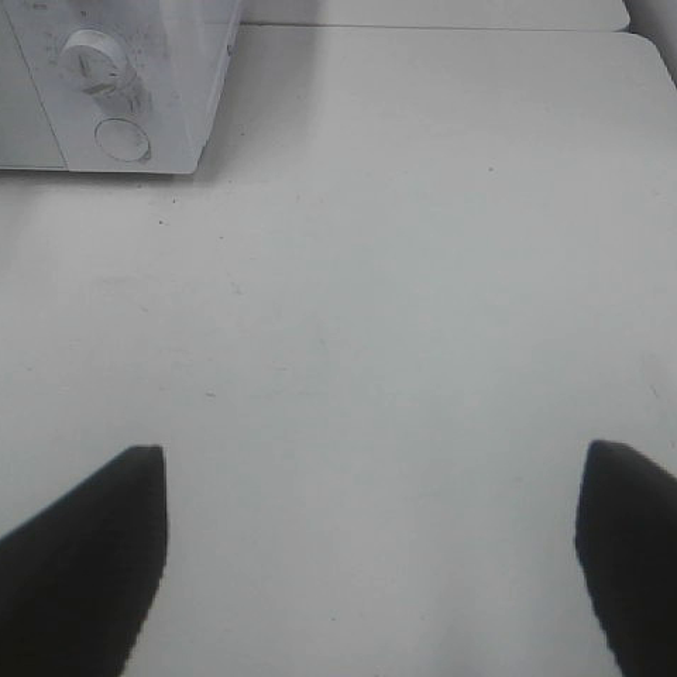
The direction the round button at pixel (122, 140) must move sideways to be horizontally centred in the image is right.
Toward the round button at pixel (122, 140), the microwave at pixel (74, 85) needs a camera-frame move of 1.1 cm to the right, 2.2 cm down and 5.1 cm forward.
